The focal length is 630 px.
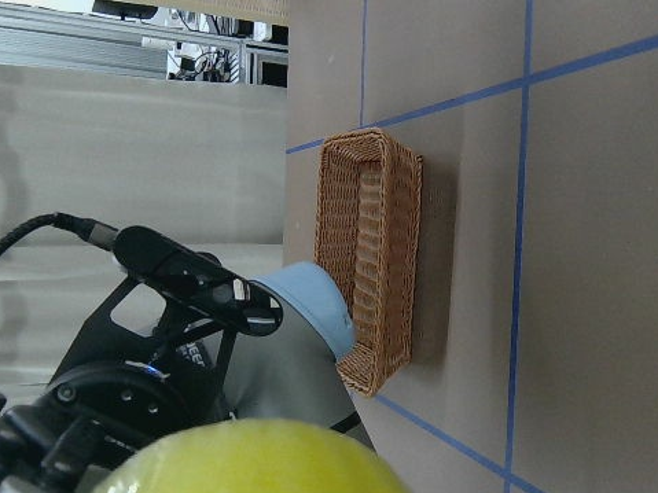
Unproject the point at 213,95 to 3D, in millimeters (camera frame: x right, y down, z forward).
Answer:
(-340, -446, 1883)

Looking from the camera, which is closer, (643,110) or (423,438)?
(643,110)

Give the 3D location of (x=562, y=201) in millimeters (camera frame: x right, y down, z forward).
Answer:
(213, -41, 572)

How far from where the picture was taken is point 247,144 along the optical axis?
1.905m

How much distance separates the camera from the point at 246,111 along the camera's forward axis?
1.909 m

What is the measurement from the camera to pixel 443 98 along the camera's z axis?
2.523 feet

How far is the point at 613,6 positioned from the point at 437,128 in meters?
0.285

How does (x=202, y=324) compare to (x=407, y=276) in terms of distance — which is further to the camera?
(x=407, y=276)

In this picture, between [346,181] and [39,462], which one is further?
[346,181]

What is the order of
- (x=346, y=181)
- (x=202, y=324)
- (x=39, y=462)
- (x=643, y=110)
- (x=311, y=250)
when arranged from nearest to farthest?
(x=39, y=462) < (x=202, y=324) < (x=643, y=110) < (x=346, y=181) < (x=311, y=250)

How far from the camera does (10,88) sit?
1709 mm

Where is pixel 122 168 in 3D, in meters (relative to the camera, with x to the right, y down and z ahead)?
(-0.576, -0.219, 1.793)

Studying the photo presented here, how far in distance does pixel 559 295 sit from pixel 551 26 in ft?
0.827

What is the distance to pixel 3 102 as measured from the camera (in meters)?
1.701

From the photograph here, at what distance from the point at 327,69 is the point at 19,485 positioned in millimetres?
1002

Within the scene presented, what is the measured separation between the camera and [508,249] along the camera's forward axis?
644 millimetres

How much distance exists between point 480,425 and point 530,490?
9.6 cm

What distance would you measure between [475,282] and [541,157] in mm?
164

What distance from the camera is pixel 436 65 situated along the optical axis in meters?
0.784

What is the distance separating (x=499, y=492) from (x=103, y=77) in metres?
1.573

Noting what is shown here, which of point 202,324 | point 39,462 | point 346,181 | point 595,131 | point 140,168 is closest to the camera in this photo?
point 39,462

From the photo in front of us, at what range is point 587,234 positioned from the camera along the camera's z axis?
0.544 metres

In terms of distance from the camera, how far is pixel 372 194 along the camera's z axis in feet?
3.019
